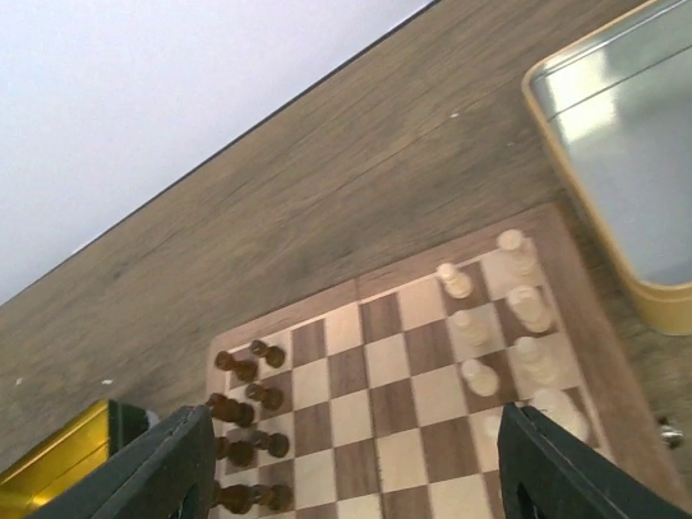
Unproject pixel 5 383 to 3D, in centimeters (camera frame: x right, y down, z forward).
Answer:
(-42.7, 15.5, 61.9)

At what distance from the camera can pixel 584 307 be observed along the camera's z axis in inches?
10.57

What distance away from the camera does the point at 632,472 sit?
223 millimetres

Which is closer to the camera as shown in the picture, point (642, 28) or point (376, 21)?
point (642, 28)

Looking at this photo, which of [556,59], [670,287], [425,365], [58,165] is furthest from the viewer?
[58,165]

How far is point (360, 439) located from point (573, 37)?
0.35 metres

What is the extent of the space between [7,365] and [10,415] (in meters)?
0.09

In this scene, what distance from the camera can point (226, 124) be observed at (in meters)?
0.62

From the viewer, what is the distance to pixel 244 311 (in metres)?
0.45

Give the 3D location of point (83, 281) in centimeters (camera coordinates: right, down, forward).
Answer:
(-33.8, 2.8, 63.9)

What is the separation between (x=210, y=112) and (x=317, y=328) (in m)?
0.37

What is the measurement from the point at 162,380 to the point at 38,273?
42.0 centimetres

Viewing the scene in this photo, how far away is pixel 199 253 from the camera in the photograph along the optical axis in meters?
0.53

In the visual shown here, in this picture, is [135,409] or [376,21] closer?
[135,409]

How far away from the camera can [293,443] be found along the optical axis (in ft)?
1.06

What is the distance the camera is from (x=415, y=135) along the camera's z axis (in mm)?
442

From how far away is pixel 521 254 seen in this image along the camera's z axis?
0.928 ft

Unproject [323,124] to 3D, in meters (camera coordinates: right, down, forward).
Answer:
(-0.024, -0.142, 0.524)

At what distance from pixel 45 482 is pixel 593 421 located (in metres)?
0.46

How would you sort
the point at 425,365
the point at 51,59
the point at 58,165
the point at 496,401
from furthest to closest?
the point at 58,165 → the point at 51,59 → the point at 425,365 → the point at 496,401

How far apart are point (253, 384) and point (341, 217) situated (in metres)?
0.17

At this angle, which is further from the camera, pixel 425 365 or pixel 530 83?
pixel 530 83

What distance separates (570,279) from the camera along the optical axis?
28.0 cm
